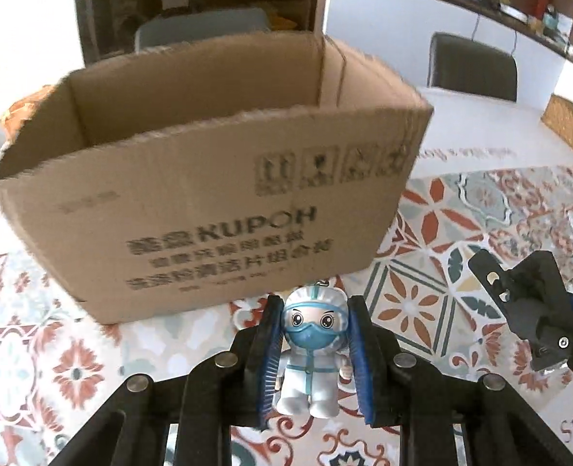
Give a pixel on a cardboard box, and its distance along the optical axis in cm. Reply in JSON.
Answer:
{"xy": [202, 200], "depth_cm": 13.3}

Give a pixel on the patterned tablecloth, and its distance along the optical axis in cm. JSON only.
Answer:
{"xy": [439, 210], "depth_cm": 29.5}

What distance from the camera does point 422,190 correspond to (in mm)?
316

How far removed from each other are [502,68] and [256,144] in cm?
87.4

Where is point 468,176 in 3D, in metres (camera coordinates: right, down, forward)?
(0.242, -0.075, 0.341)

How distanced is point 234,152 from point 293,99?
0.166m

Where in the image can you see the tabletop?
(464, 268)

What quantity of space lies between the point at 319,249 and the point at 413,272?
10.5cm

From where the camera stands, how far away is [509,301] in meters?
0.123

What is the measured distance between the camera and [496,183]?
337mm

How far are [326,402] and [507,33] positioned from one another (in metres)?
1.513

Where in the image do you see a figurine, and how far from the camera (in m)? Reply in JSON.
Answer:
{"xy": [314, 356], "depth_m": 0.103}

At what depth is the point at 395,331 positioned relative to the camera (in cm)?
20.6

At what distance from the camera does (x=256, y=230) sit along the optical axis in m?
0.161

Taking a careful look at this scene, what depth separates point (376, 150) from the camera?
5.39 inches

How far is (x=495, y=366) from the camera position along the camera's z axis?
7.07 inches

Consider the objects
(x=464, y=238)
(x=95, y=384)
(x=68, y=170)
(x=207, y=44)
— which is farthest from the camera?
(x=464, y=238)

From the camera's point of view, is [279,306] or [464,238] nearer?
[279,306]

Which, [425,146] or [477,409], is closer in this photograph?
[477,409]

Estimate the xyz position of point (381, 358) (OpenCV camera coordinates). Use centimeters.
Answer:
(2.8, 3.8, 8.2)

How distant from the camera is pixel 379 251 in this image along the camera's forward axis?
0.257 metres
